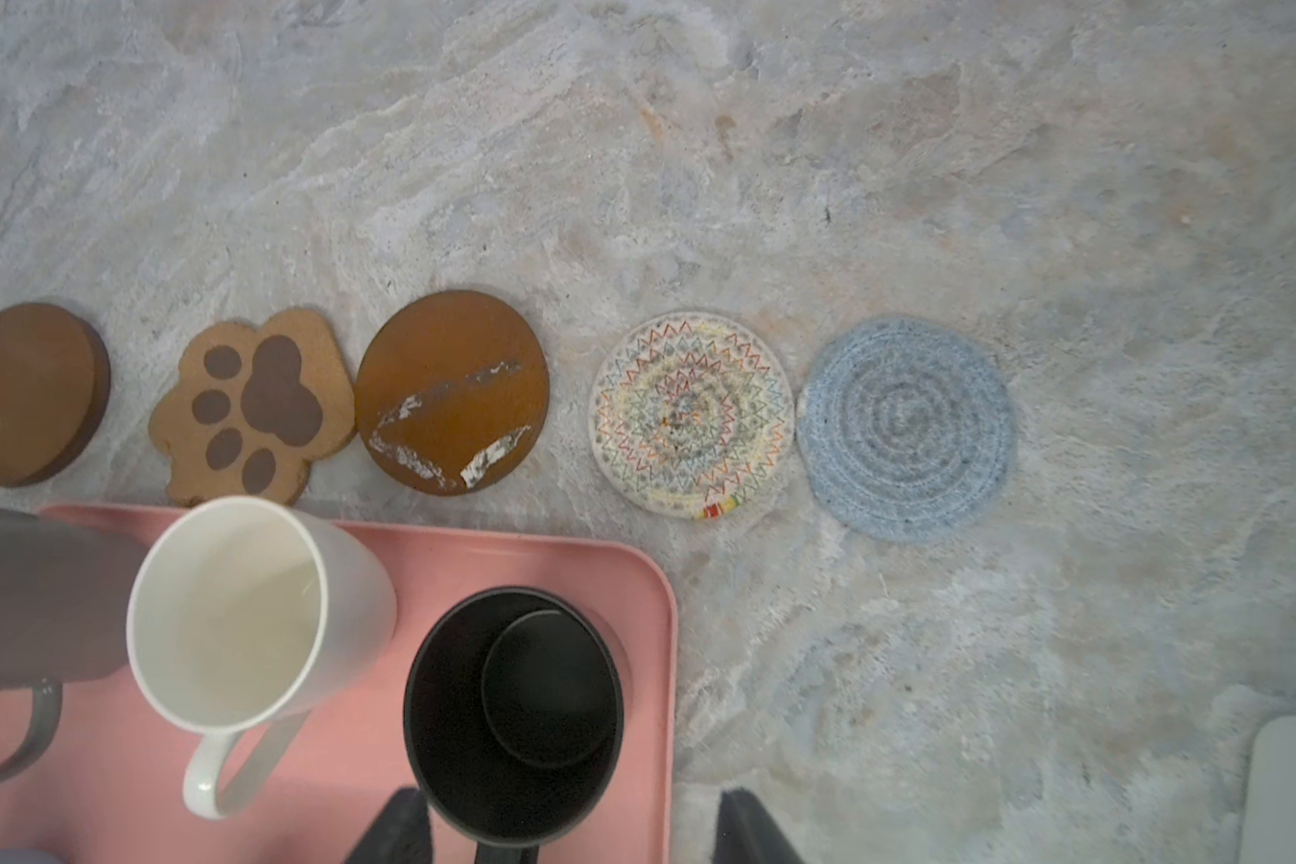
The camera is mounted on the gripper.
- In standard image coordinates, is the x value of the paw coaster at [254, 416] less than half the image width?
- Yes.
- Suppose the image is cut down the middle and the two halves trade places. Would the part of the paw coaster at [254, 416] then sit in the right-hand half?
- Yes.
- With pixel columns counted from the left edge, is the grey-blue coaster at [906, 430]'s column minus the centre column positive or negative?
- Positive.
